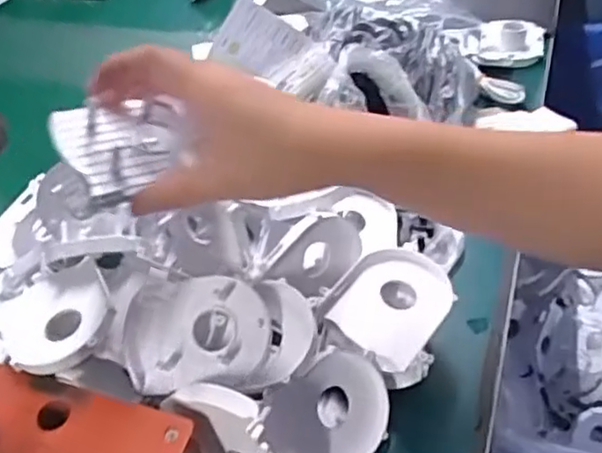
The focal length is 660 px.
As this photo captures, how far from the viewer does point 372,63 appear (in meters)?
0.582

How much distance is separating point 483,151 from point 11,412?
0.954 feet

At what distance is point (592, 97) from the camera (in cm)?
115.0

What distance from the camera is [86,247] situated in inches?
15.78

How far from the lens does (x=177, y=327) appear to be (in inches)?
15.24

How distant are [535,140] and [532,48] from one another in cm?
37.2

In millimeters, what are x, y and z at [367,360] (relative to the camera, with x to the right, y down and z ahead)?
(39, 79, 407)

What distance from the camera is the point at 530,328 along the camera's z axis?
0.773 metres

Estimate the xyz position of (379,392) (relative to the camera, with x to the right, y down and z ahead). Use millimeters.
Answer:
(46, 98, 410)

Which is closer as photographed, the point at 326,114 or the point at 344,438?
the point at 326,114

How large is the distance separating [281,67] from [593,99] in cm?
78.2

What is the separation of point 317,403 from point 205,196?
15.0 centimetres

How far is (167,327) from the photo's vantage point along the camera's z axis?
386mm

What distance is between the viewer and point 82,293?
1.315ft

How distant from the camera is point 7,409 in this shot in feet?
1.164

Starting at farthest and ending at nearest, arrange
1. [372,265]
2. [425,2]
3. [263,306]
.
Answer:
[425,2] > [372,265] > [263,306]

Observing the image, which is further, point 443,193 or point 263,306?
point 263,306

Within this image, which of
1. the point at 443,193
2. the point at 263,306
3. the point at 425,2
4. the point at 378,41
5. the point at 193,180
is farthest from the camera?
the point at 425,2

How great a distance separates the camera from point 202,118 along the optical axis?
1.016 ft

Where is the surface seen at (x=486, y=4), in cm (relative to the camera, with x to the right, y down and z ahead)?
(30.9, -37.2, 111.1)

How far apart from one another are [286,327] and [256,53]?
10.68 inches

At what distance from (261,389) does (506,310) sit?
187 millimetres

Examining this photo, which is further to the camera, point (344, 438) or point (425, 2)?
point (425, 2)
